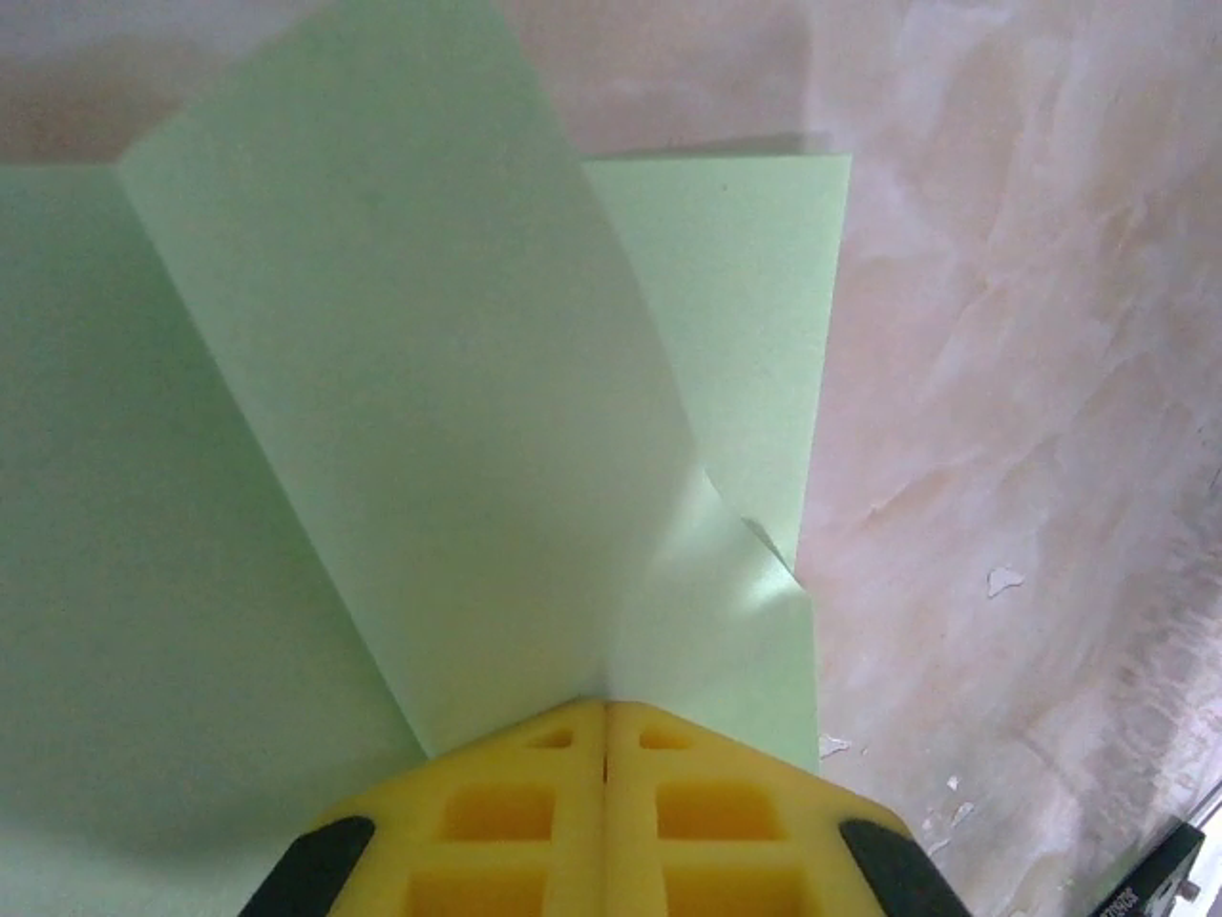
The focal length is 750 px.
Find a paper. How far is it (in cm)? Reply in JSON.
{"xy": [732, 239], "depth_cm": 7.9}
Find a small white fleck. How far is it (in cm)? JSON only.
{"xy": [1003, 577], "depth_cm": 15.0}
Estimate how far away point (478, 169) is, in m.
0.06
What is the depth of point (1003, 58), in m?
0.10
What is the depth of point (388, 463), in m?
0.07
